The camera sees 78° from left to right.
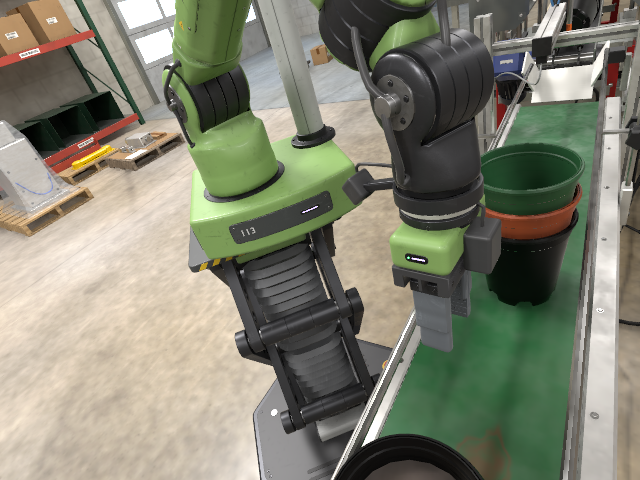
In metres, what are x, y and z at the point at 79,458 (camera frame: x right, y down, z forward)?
(-0.941, 0.855, 1.552)

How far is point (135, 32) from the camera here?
693.6cm

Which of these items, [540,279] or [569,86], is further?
[569,86]

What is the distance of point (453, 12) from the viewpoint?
3423 millimetres

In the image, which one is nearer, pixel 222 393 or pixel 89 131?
pixel 222 393

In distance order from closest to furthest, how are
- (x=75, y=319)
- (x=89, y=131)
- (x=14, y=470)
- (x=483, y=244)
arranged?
(x=483, y=244)
(x=14, y=470)
(x=75, y=319)
(x=89, y=131)

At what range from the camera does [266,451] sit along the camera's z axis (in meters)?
1.113

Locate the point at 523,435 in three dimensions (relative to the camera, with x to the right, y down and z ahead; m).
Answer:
(0.265, 0.255, 0.517)

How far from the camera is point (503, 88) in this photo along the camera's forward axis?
5.062 ft

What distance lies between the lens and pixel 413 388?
612 mm

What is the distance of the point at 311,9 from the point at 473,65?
10.438m

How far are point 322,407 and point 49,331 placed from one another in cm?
210.3

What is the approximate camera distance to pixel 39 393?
191.1 centimetres

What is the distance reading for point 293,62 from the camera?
680 millimetres

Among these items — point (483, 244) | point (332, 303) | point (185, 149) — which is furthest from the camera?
point (185, 149)

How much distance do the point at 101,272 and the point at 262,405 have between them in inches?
79.07

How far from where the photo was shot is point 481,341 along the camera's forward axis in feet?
2.123

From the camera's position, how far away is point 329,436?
1.081m

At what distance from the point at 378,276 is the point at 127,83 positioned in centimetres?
686.6

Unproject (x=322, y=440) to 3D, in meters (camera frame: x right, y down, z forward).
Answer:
(0.007, 0.547, 1.082)

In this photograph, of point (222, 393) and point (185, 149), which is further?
point (185, 149)

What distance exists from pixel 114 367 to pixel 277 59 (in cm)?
179.8

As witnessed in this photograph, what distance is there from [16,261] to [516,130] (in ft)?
12.262
